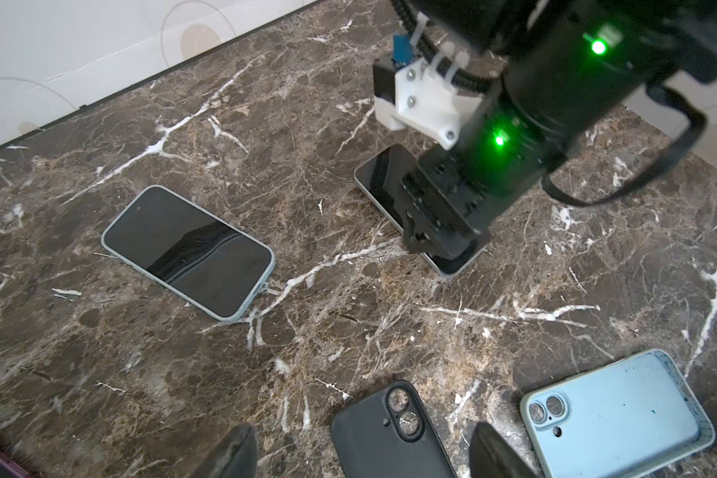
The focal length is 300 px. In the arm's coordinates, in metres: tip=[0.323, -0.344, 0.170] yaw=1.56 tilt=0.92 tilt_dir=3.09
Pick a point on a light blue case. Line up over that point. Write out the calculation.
Light blue case: at (633, 422)
Where the gripper would land: (350, 433)
Gap right in the picture ≈ 0.236 m
Gap up in the picture ≈ 0.005 m
Picture right, in the arm's axes = (cos(yaw), sin(yaw)) = (cos(1.56), sin(1.56)) = (0.011, 1.000)
Picture up, in the arm's axes = (-sin(yaw), cos(yaw)) = (-1.000, 0.011)
Move = gap right * picture right + gap up * picture up = 0.236 * (0.011, 1.000) + 0.005 * (-1.000, 0.011) = (-0.002, 0.236) m
Target = tip + move = (0.323, -0.344) + (-0.002, 0.236) = (0.321, -0.108) m
Distance to move = sqrt((-0.002)^2 + 0.236^2) = 0.236 m
Lined up already (within 0.02 m)? 0.236 >= 0.02, so no
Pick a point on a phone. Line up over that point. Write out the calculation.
Phone: at (166, 236)
Where the gripper would land: (350, 433)
Gap right in the picture ≈ -0.173 m
Gap up in the picture ≈ 0.154 m
Picture right, in the arm's axes = (cos(yaw), sin(yaw)) = (cos(1.56), sin(1.56)) = (0.011, 1.000)
Picture up, in the arm's axes = (-sin(yaw), cos(yaw)) = (-1.000, 0.011)
Move = gap right * picture right + gap up * picture up = -0.173 * (0.011, 1.000) + 0.154 * (-1.000, 0.011) = (-0.156, -0.171) m
Target = tip + move = (0.323, -0.344) + (-0.156, -0.171) = (0.167, -0.515) m
Distance to move = sqrt((-0.156)^2 + (-0.171)^2) = 0.231 m
Lined up already (within 0.02 m)? 0.231 >= 0.02, so no
